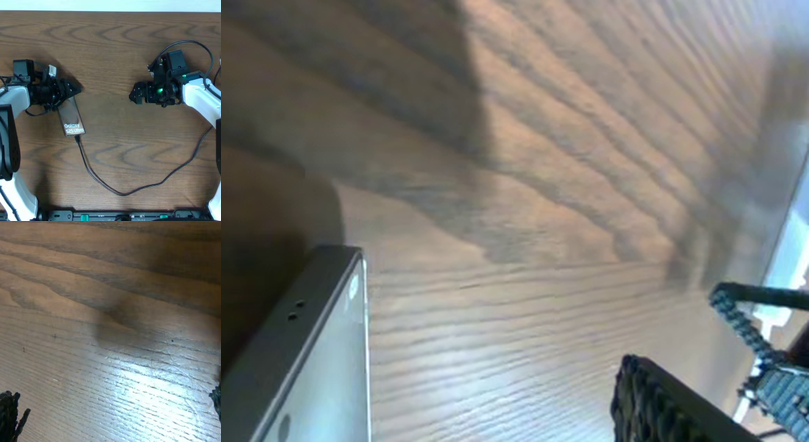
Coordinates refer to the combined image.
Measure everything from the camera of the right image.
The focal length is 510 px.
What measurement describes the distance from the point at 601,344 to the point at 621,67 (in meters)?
0.121

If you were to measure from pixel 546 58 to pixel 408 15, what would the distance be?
0.049 metres

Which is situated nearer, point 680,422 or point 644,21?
point 680,422

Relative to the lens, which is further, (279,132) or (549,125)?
(549,125)

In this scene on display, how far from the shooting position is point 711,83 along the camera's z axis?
0.796 ft

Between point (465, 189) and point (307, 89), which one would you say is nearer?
point (307, 89)

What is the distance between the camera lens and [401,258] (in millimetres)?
113

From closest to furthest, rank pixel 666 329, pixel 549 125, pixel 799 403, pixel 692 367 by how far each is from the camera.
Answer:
1. pixel 549 125
2. pixel 799 403
3. pixel 666 329
4. pixel 692 367

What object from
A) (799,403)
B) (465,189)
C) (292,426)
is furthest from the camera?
(799,403)

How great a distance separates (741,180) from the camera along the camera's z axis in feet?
1.136

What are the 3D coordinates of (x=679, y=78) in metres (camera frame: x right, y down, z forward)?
(0.065, -0.057, 0.210)

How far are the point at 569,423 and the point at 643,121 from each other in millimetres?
134

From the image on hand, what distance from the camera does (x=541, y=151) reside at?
145 millimetres

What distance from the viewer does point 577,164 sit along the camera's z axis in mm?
164

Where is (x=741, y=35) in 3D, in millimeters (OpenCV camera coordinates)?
(109, -91, 256)

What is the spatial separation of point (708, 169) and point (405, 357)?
210 mm

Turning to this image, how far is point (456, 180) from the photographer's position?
0.120 meters

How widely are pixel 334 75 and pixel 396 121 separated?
0.057 feet

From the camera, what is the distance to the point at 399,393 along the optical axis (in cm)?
12.7

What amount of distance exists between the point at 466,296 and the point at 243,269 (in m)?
0.065

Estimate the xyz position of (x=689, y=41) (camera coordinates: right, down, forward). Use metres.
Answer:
(0.069, -0.072, 0.207)

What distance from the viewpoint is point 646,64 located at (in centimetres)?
18.2

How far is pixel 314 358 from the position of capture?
0.070m
